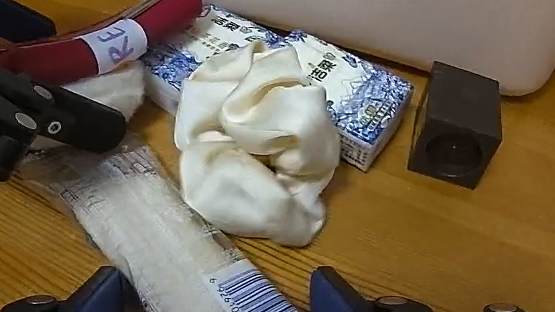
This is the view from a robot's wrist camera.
Query: Working rightmost-first in the camera view, which should be grasped before the other, the small dark cube @ 458,121 or the cream scrunchie @ 257,137?
Result: the small dark cube
Query: Should I tell a person facing the camera to turn to their left from the cream scrunchie @ 257,137 to find the small dark cube @ 458,121?
Result: yes
